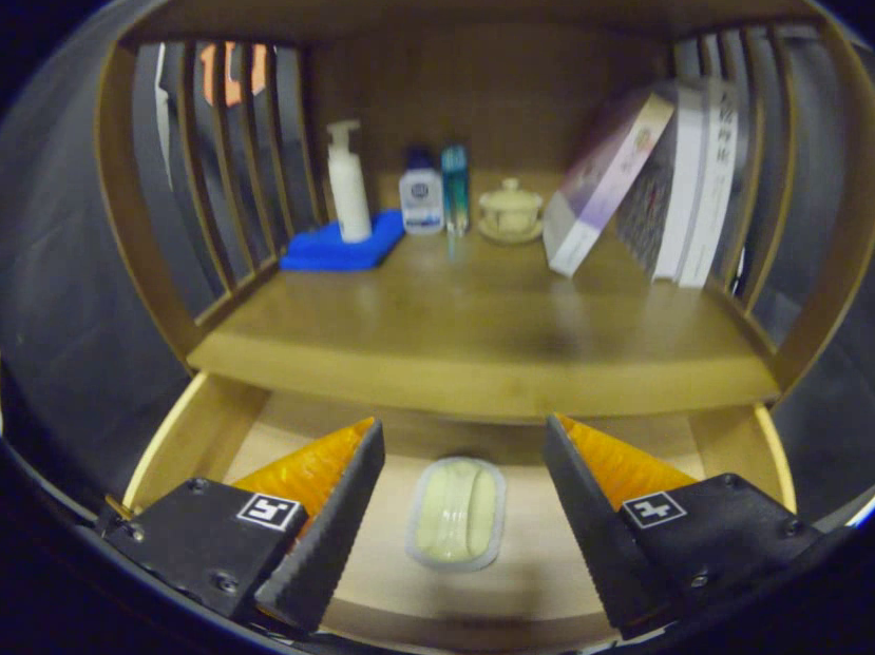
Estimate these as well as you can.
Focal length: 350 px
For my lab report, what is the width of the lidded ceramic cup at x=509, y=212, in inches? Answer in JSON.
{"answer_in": 3.1}
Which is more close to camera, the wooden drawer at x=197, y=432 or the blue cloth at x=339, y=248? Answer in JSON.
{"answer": "wooden drawer"}
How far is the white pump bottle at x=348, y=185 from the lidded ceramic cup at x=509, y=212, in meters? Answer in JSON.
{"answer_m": 0.215}
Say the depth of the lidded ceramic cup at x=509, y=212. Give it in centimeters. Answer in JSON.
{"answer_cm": 41.2}
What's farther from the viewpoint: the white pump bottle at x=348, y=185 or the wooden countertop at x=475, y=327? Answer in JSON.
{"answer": "white pump bottle"}
